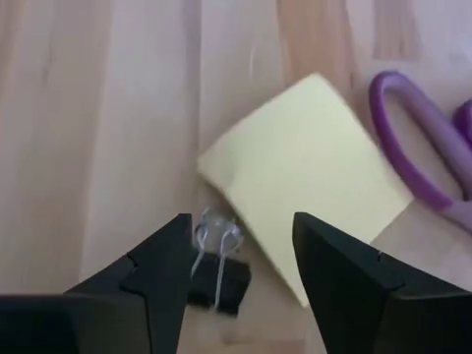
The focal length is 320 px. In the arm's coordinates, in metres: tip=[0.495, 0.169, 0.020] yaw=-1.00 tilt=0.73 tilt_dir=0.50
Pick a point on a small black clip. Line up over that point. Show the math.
Small black clip: pixel (219, 278)
Where the gripper would land: (240, 244)
Gap right in the picture ~ -0.008 m
Gap up in the picture ~ -0.015 m
Picture right, in the arm's axes = (cos(yaw), sin(yaw)) = (cos(-1.00), sin(-1.00)) = (0.540, -0.841)
Picture up, in the arm's axes = (-sin(yaw), cos(yaw)) = (0.841, 0.540)
Move = gap right * picture right + gap up * picture up = -0.008 * (0.540, -0.841) + (-0.015) * (0.841, 0.540) = (-0.017, -0.001) m
New position = tip + move = (0.495, 0.169) + (-0.017, -0.001) = (0.478, 0.168) m
Distance to move = sqrt((-0.017)**2 + (-0.001)**2) = 0.017 m
Lined up before the move (within 0.02 m)? 0.017 < 0.02, so yes
